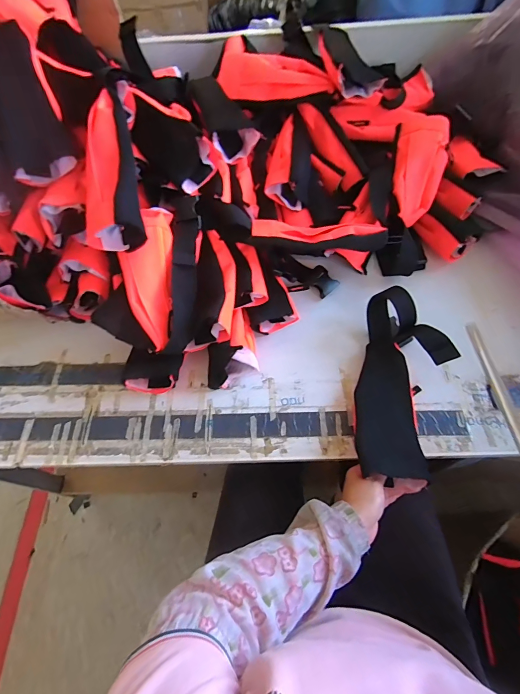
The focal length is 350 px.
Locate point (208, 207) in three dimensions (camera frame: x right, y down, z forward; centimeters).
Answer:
(-8.7, -23.7, 59.6)

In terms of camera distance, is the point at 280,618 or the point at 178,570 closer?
the point at 280,618

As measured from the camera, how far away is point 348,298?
2.146 ft

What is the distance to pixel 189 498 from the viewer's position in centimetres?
119.8

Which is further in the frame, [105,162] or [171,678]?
[105,162]

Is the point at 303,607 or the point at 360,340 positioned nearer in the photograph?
the point at 303,607

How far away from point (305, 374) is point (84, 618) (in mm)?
1083

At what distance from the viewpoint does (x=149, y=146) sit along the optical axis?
1.928 feet

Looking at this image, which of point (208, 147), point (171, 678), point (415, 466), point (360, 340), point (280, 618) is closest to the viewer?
point (171, 678)

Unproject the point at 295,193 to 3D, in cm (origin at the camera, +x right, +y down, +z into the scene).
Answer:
(6.5, -28.4, 65.0)

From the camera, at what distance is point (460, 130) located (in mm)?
693

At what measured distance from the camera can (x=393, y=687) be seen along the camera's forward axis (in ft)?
0.854

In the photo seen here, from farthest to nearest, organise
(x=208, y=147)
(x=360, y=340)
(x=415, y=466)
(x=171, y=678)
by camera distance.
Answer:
(x=360, y=340) > (x=208, y=147) > (x=415, y=466) > (x=171, y=678)

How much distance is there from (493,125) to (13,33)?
85.1cm

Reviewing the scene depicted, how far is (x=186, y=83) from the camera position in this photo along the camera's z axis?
2.167ft

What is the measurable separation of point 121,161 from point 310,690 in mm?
592

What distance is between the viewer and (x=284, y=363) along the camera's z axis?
604 mm

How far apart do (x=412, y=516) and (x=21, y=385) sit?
674 millimetres

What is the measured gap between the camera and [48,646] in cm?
101.3

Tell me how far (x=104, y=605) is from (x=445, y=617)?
1.035m

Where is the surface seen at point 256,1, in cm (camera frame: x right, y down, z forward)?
(-2.2, -203.8, 206.8)

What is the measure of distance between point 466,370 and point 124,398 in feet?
1.852

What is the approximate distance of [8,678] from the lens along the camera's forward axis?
974 mm
